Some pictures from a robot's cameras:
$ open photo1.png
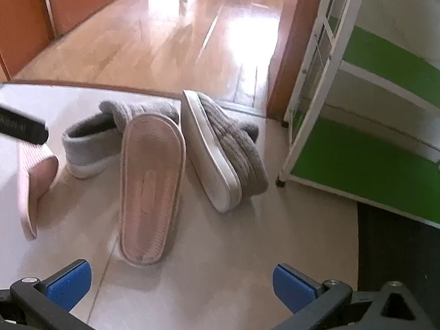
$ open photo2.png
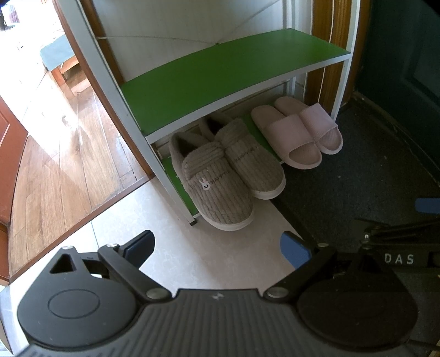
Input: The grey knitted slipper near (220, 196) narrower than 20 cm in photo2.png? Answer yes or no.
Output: yes
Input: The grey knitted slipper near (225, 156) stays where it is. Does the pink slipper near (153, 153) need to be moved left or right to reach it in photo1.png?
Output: right
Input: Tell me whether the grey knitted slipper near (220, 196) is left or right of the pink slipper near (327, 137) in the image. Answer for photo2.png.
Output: left
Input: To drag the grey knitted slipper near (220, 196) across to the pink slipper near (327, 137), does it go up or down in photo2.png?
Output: up
